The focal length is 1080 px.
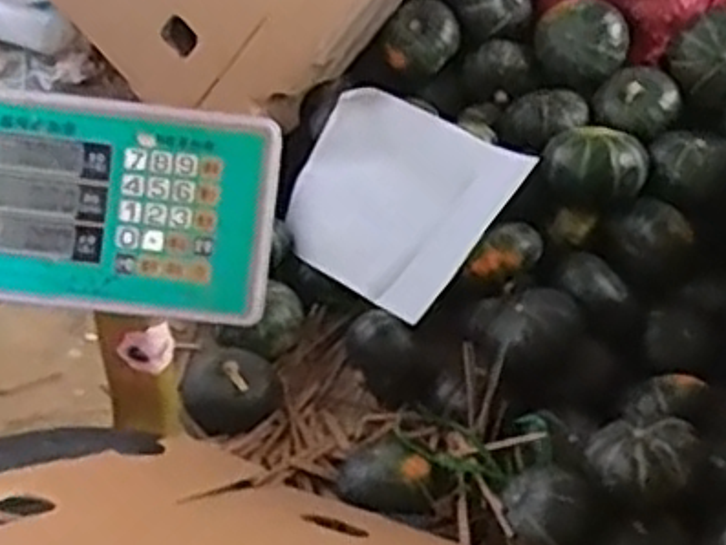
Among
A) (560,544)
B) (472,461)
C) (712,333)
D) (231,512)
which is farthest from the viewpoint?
(712,333)

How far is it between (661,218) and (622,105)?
0.135 metres

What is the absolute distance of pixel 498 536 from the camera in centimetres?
89.9

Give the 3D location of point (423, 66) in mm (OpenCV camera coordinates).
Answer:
(69, -237, 1244)

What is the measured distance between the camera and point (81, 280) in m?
0.799

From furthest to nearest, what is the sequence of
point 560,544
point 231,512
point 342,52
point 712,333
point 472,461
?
1. point 342,52
2. point 712,333
3. point 472,461
4. point 560,544
5. point 231,512

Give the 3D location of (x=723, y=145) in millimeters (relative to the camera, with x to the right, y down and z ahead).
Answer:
(371, -131, 1097)

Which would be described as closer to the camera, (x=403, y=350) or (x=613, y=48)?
(x=403, y=350)

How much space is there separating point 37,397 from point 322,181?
14.51 inches

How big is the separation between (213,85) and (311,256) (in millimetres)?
262

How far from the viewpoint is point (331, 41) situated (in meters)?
1.221

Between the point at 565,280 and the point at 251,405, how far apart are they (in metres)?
0.333

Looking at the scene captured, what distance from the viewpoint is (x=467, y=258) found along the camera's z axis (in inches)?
41.37

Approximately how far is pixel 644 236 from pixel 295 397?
390mm

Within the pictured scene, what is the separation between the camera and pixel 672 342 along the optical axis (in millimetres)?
1080

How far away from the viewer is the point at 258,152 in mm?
795

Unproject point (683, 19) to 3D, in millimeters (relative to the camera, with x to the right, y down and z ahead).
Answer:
(354, -281, 1180)

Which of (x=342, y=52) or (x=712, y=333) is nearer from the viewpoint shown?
(x=712, y=333)

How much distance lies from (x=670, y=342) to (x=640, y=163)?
0.605ft

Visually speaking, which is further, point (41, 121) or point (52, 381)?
point (52, 381)

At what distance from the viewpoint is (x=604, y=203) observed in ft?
3.587

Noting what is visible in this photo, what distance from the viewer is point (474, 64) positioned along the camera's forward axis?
123.6 centimetres

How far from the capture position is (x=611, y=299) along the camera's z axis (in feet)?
3.429
